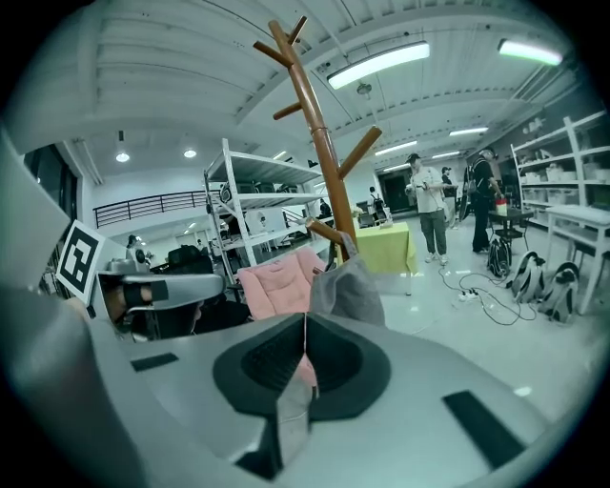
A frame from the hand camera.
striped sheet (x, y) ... No striped sheet in this image
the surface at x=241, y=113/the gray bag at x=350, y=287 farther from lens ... The surface at x=241, y=113
